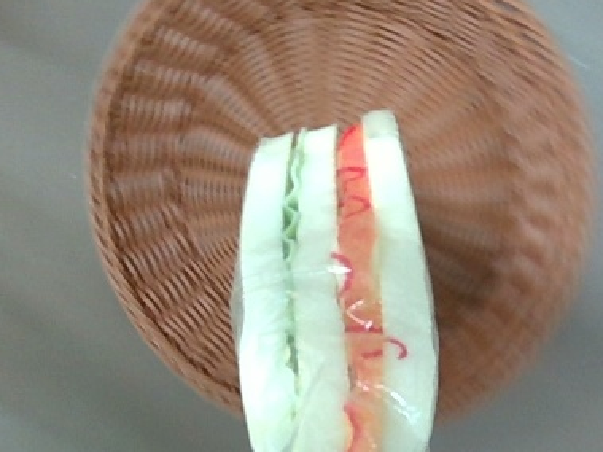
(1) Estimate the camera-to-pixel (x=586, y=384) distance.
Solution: roughly 36.8 centimetres
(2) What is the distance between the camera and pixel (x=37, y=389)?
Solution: roughly 50.0 centimetres
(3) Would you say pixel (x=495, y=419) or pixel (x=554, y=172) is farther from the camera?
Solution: pixel (x=495, y=419)
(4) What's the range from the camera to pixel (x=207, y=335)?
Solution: roughly 40.9 centimetres
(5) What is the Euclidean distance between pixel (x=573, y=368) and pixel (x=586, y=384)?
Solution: roughly 1.3 centimetres
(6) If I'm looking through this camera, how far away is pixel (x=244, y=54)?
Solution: roughly 39.7 centimetres
